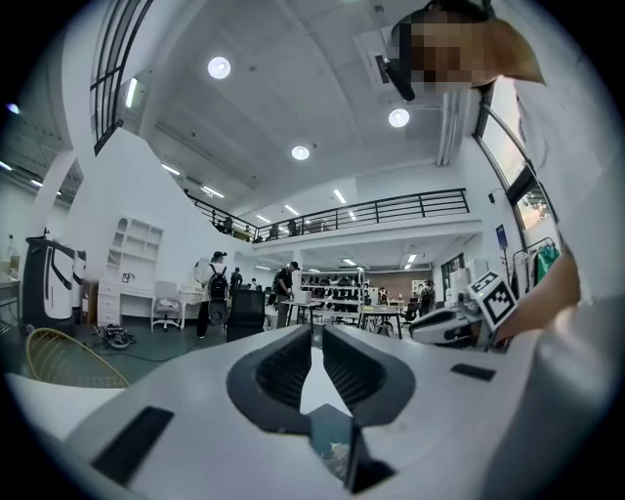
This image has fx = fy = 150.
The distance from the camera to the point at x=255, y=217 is 8.69 meters.
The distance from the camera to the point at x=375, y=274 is 7.46 meters.
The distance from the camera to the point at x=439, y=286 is 5.85 meters.
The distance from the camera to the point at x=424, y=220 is 3.11 meters.
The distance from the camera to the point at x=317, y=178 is 5.28 meters.
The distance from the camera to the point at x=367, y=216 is 4.45 meters.
